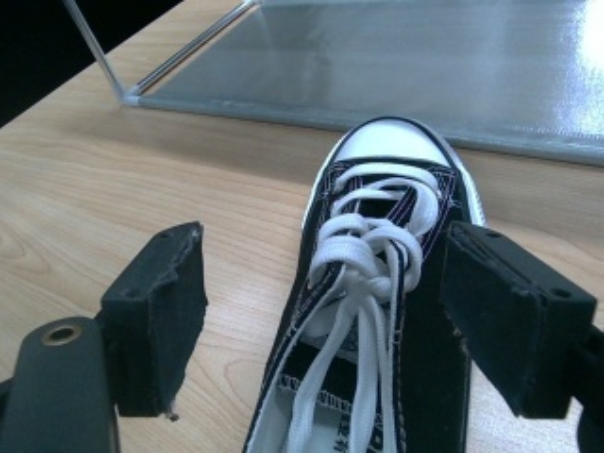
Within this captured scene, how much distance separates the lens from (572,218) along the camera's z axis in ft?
0.72

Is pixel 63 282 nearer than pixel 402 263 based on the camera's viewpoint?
No

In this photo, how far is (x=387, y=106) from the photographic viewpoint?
12.82 inches

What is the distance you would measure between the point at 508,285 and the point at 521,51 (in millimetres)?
326

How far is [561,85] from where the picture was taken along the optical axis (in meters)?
0.29

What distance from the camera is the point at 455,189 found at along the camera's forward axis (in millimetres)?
201

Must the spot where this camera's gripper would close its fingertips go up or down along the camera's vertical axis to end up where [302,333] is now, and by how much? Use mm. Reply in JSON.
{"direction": "down", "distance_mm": 27}

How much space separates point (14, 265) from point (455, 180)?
0.32m

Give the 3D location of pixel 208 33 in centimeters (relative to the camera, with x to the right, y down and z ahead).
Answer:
(-11.9, -24.7, 51.7)

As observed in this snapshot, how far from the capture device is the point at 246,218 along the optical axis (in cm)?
28.0

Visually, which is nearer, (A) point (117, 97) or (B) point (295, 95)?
(B) point (295, 95)

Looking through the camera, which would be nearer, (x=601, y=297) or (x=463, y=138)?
(x=601, y=297)

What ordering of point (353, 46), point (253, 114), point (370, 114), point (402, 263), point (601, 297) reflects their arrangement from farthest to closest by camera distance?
point (353, 46)
point (253, 114)
point (370, 114)
point (601, 297)
point (402, 263)

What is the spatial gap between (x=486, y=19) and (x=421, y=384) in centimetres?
36.3

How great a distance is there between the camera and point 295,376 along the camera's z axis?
0.443ft

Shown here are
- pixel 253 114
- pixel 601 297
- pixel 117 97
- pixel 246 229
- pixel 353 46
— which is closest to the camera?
pixel 601 297

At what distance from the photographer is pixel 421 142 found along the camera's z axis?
0.22 metres

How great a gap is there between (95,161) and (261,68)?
18.9 cm

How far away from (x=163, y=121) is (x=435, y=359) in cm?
34.9

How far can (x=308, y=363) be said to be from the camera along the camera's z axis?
0.453ft

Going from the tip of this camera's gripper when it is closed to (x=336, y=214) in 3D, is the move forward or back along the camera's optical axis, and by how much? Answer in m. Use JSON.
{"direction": "forward", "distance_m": 0.064}

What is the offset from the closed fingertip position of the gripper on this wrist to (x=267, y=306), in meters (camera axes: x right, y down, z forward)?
(-0.025, 0.036, 0.116)

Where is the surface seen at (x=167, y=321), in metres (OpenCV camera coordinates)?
(-0.025, 0.018, 0.076)

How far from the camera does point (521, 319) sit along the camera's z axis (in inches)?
2.83

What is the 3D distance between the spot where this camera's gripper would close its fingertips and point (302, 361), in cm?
4.4

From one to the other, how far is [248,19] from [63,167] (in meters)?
0.29

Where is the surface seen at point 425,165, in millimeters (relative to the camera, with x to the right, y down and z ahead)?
(61, -30, 206)
